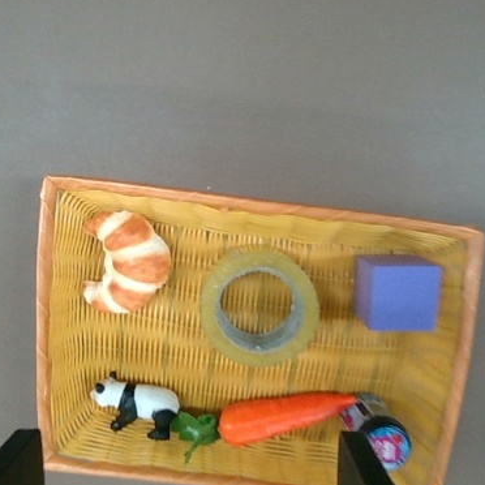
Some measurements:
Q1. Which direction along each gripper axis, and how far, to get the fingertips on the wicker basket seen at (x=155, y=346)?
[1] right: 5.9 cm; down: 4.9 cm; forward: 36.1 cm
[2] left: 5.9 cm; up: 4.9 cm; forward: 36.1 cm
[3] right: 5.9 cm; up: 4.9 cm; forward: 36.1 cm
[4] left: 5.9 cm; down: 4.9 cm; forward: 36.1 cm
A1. 4

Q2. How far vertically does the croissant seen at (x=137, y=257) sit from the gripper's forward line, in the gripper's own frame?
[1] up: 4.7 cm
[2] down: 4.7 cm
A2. 1

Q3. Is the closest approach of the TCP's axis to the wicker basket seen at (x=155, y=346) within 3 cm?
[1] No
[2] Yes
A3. 1

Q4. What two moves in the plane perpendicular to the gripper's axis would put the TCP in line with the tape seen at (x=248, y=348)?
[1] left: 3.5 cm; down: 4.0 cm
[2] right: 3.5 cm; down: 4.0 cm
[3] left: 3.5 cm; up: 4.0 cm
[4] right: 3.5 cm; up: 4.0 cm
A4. 2

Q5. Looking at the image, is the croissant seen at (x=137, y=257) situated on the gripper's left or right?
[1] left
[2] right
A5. 1

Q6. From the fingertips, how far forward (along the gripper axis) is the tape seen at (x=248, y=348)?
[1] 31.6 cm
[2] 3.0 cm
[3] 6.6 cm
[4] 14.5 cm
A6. 1

